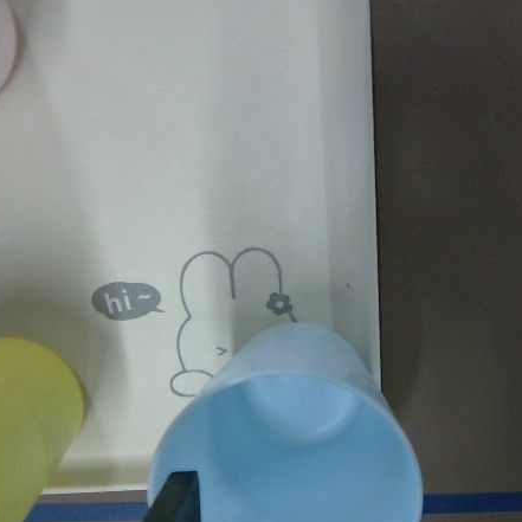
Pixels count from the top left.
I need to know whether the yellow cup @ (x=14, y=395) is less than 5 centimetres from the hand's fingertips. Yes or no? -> No.
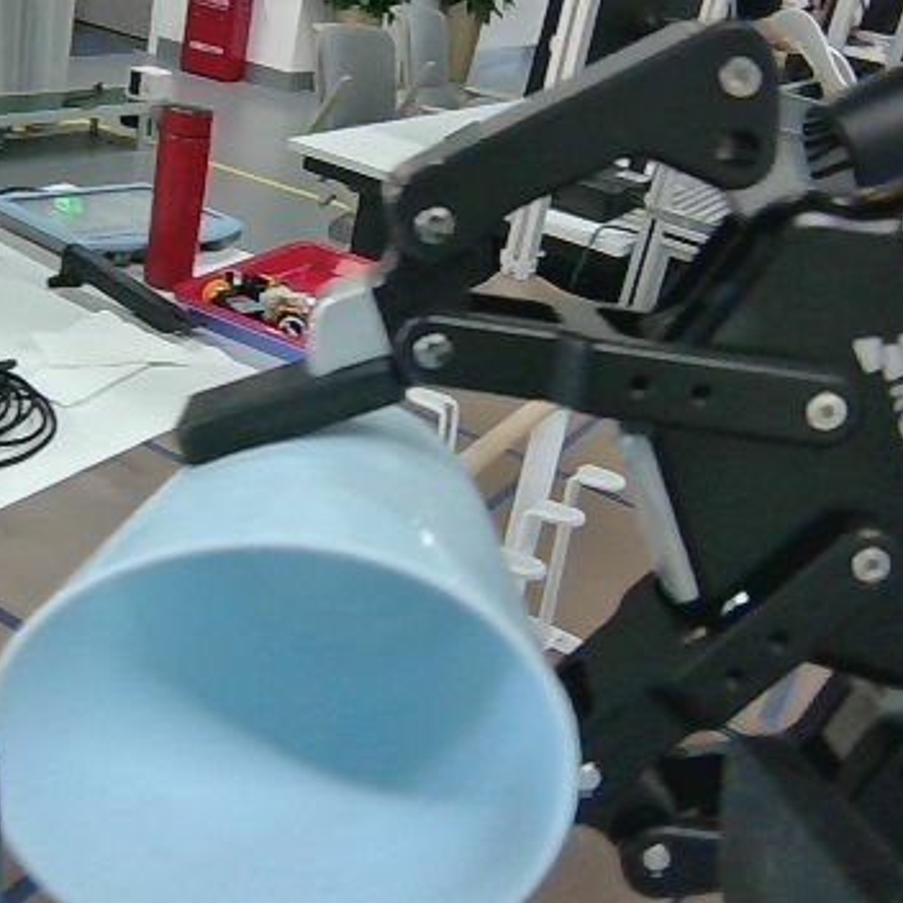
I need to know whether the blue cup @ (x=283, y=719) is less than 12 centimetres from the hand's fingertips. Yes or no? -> Yes.
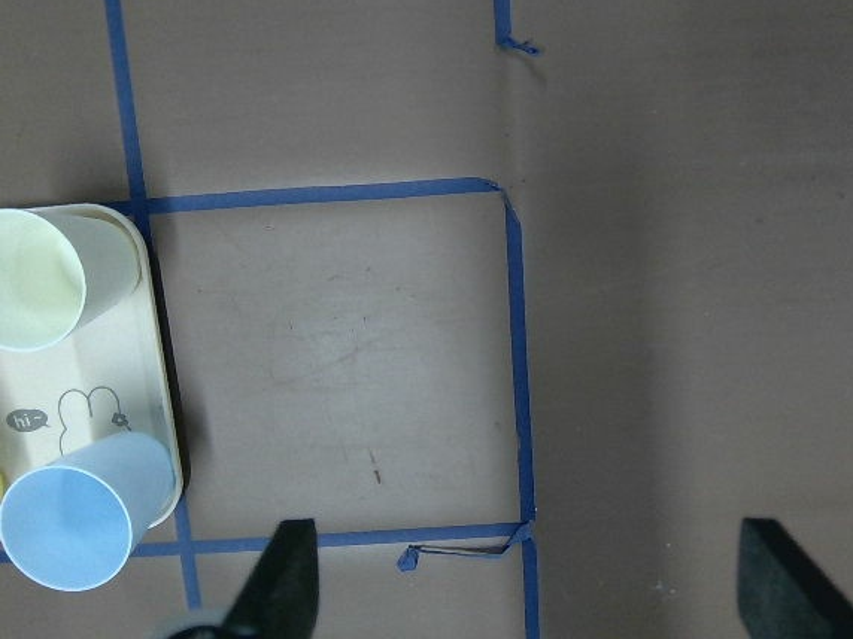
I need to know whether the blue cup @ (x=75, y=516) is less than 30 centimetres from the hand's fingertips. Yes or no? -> No.
